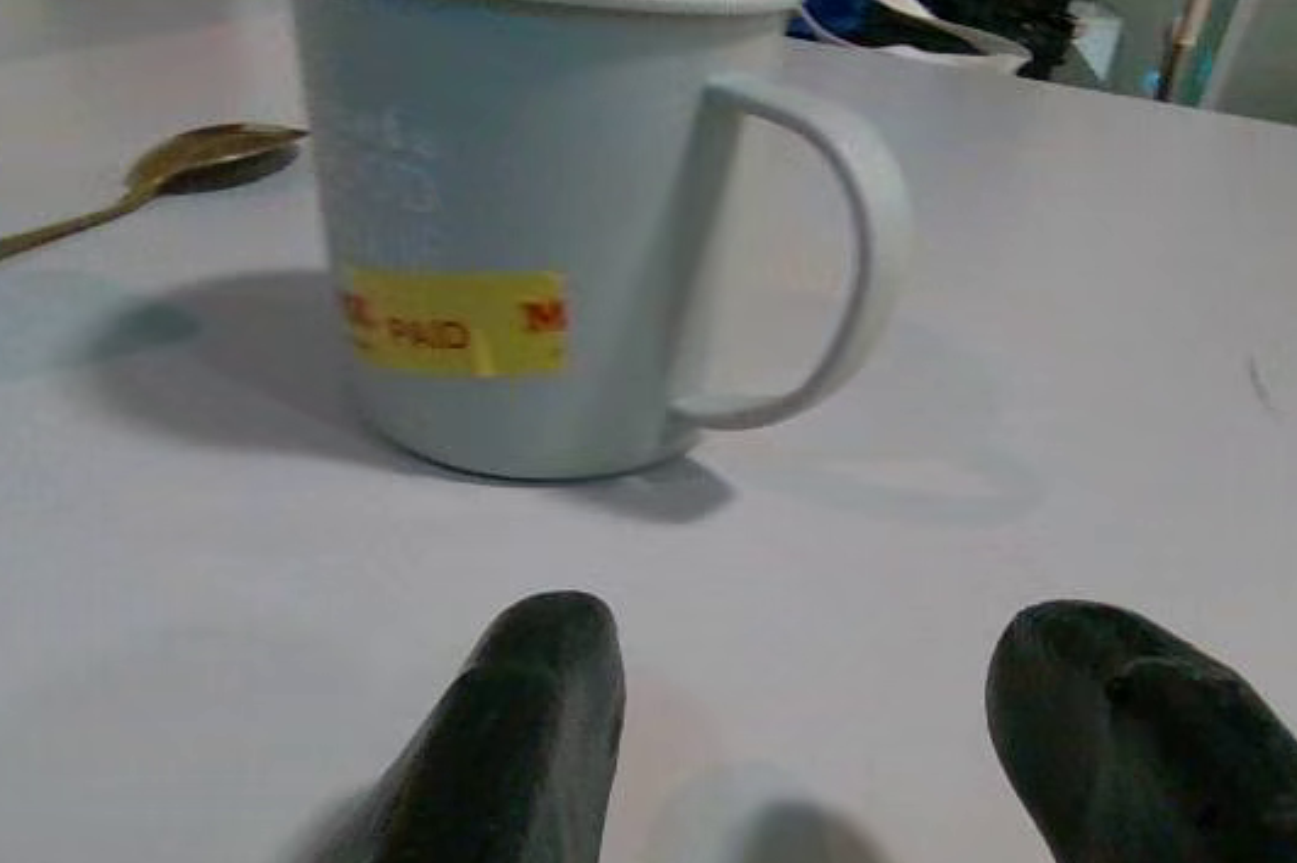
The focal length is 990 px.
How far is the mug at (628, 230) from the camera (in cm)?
15.6
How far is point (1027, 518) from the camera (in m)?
0.186
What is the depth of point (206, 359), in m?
0.191
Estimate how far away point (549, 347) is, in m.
0.159
